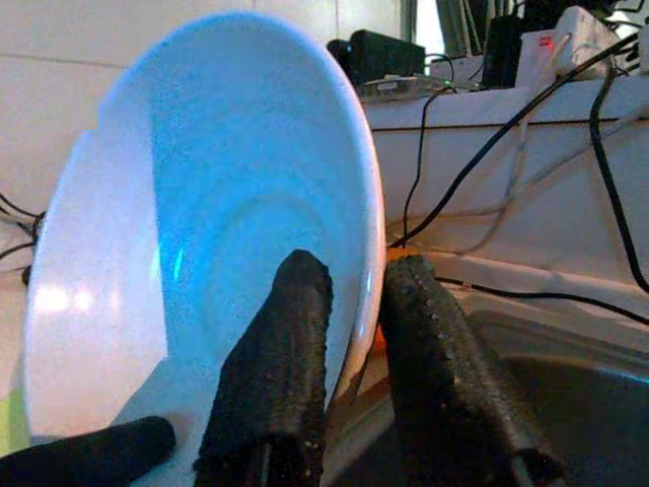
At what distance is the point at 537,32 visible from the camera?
0.470 meters

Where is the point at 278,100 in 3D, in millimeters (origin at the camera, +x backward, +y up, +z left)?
(-142, 47, 16)

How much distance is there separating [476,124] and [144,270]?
408 millimetres

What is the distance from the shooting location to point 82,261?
0.587 feet

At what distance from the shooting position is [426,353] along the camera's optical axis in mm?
68

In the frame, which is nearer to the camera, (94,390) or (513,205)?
(94,390)

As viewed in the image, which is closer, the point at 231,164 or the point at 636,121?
the point at 231,164

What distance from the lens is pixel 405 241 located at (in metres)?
0.537

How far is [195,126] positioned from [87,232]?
0.068m

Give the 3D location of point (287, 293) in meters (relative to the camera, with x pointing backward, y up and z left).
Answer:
(-0.079, -0.011, 0.007)

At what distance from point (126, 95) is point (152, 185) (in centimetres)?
3.9

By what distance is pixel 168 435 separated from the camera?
0.148 metres

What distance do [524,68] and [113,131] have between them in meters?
0.478

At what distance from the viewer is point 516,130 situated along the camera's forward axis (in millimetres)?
440

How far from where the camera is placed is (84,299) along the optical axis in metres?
0.177

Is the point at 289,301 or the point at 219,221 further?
the point at 219,221

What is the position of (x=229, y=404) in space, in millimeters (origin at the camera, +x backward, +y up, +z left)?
(-61, -25, 14)

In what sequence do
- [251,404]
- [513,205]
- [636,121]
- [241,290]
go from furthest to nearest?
1. [513,205]
2. [636,121]
3. [241,290]
4. [251,404]

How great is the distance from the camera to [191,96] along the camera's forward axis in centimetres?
16.2

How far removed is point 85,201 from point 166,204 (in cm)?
3.4

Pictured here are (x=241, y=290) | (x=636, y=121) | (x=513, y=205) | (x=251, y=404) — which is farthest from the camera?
(x=513, y=205)

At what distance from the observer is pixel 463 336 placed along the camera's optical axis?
68mm

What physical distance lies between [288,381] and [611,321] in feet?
1.562
